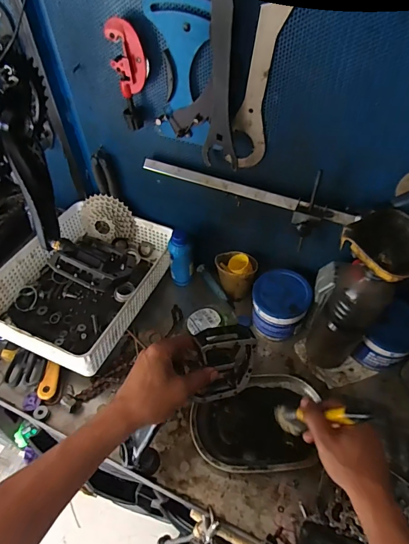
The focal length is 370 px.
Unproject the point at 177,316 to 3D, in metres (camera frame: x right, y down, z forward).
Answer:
(-0.055, 0.092, 0.762)

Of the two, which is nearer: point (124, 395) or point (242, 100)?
point (124, 395)

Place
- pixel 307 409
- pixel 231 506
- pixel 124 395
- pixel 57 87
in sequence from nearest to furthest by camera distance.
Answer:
1. pixel 124 395
2. pixel 307 409
3. pixel 231 506
4. pixel 57 87

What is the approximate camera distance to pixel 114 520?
122.7 centimetres

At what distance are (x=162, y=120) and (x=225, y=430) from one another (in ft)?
1.66

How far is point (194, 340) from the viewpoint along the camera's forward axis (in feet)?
1.51

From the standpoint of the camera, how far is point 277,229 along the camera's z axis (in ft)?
2.17

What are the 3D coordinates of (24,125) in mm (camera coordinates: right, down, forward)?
(-191, -156, 394)

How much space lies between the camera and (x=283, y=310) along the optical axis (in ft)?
2.11

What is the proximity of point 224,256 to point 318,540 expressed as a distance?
1.556ft

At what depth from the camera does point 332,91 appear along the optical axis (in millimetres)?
471

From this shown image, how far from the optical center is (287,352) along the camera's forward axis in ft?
2.31

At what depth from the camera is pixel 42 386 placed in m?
0.64

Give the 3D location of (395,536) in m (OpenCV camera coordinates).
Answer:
(0.193, 0.268, 0.376)

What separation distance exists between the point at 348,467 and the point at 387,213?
0.31 metres

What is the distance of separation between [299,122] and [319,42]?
9.9cm

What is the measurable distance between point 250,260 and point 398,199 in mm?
295

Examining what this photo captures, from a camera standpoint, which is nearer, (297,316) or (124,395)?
(124,395)

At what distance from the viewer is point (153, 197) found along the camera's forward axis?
74.5cm

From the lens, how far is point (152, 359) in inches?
16.77

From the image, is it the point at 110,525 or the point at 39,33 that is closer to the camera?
the point at 39,33

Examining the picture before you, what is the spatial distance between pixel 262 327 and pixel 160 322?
20.3 cm

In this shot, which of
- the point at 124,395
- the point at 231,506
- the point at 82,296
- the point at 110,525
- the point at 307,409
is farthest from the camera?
the point at 110,525
